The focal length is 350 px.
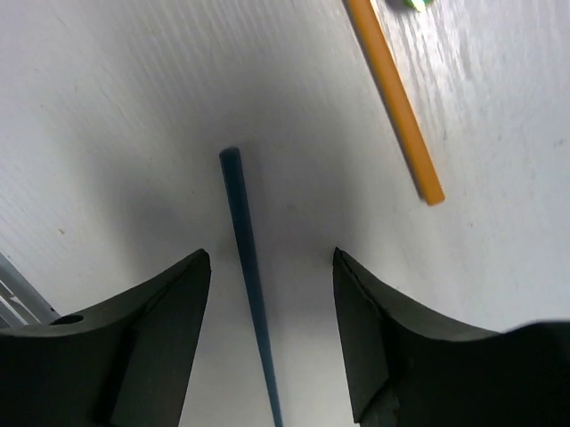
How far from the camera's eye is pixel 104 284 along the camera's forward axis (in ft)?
0.549

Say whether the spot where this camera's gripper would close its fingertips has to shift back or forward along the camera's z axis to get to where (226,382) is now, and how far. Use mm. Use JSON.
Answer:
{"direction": "forward", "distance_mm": 44}

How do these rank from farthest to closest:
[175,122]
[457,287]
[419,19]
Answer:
[457,287] → [175,122] → [419,19]

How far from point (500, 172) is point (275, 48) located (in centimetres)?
9.2

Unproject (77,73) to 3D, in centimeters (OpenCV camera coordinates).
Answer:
(-7.4, -5.2, 12.2)

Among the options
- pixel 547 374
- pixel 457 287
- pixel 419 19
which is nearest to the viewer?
pixel 547 374

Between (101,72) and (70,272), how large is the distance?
9.7 centimetres

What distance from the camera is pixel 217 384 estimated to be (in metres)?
0.195

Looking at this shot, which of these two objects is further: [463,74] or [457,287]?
[457,287]

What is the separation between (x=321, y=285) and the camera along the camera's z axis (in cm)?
15.7

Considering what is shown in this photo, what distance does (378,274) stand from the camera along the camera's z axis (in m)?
0.152

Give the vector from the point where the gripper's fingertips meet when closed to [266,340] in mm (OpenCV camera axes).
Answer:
(-3, 45, 26)

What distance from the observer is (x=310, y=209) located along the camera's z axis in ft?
0.459

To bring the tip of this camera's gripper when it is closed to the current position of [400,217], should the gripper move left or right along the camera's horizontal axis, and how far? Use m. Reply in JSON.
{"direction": "right", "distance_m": 0.052}

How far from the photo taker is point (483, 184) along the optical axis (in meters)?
0.130

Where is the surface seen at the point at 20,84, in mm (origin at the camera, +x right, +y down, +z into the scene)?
(-96, -49, 125)

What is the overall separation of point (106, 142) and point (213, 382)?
13.9cm

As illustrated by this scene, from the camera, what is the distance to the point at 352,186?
13.4cm

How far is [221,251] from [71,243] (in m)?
0.070

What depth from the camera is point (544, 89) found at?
11.3 centimetres

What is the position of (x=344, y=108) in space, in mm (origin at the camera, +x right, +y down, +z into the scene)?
(20, -38, 121)

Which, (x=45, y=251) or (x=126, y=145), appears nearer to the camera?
(x=126, y=145)

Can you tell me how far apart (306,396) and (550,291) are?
131mm

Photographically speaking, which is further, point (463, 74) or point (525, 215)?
point (525, 215)

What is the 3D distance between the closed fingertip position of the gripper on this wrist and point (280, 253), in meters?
0.005

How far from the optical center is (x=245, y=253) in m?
0.152

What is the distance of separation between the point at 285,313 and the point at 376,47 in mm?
118
